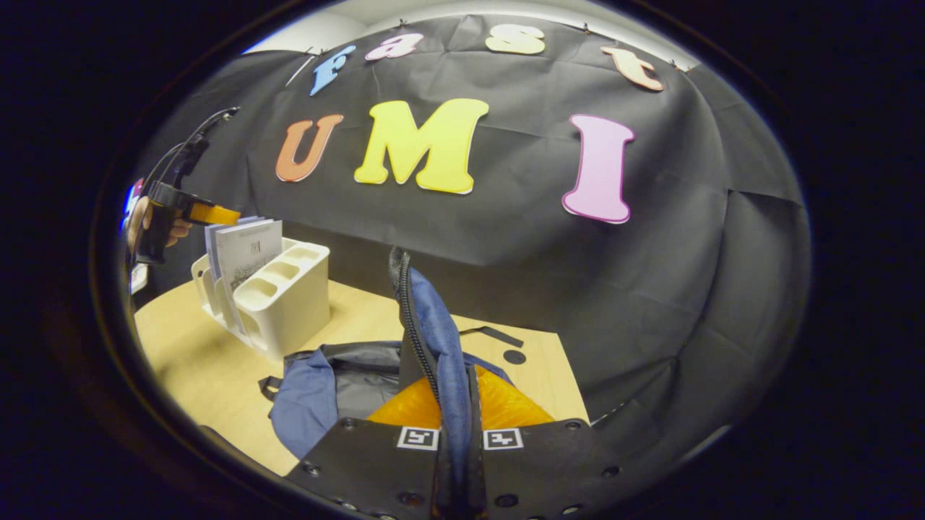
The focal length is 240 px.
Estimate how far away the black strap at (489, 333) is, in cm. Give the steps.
Physical span ≈ 14.7 cm
Endpoints: (468, 329), (523, 341)
Span in the image = √((523 − 468)² + (341 − 329)²) = 56 px
Distance = focal length × physical span ÷ span in the image = 240 × 14.7 ÷ 56 = 63.0 cm
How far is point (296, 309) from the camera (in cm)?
36.2
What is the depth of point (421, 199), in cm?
54.9
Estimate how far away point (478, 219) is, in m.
0.526
